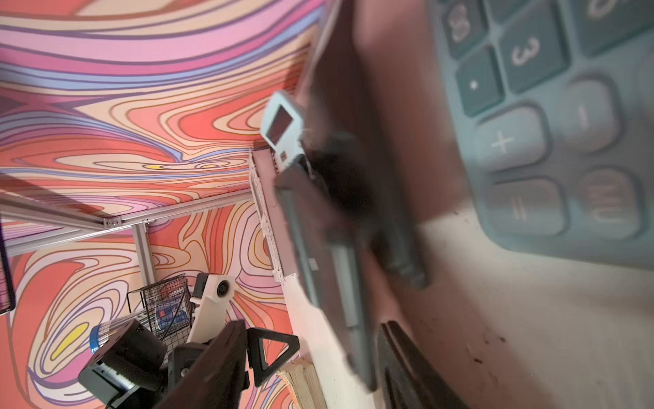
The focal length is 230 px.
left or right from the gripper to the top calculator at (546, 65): right
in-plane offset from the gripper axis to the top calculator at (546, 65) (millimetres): right: 65, then up: 92
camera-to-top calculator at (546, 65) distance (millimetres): 65
